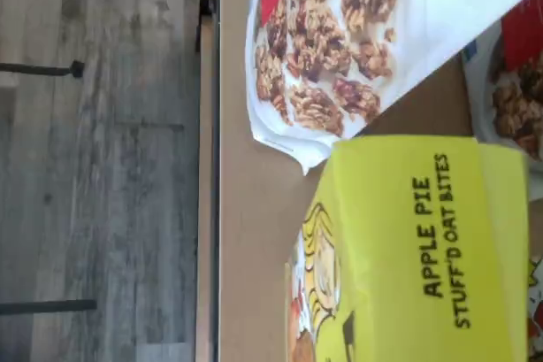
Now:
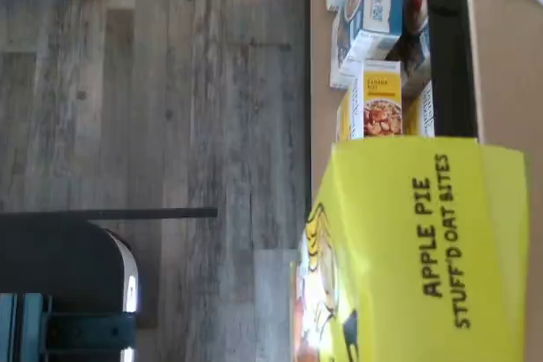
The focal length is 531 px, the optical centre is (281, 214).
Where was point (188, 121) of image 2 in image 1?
[69, 205]
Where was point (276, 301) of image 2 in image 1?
out of view
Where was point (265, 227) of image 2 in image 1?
[150, 318]
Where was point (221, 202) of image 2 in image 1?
[102, 293]
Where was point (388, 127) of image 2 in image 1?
hidden
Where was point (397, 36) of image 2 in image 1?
hidden
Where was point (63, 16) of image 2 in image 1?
out of view
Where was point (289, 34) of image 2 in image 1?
[183, 115]
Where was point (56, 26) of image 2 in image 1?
out of view
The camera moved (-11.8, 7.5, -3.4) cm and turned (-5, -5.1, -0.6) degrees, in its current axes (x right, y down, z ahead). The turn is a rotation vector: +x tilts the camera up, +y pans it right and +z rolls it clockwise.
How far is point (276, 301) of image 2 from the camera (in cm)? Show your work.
In image 1: out of view, so can't triangulate
Depth by eye ≈ 98.4 cm
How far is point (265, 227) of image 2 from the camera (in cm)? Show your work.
In image 1: (150, 318)
Lens distortion: small
Corrected for the turn = (150, 318) rotated by (5, 5.1, 0.6) degrees = (200, 268)
Shift in x = 200 − 265 = -65 px
Pixels from centre = 200 − 281 = -81 px
Depth = (focal length × move right − pixels from centre × move ahead) / shift = (531 × (-11.8) − (-81) × (-3.4)) / (-65) = (-6265.8 − 275.4) / (-65) = -6541.2 / (-65) = 100.6 cm
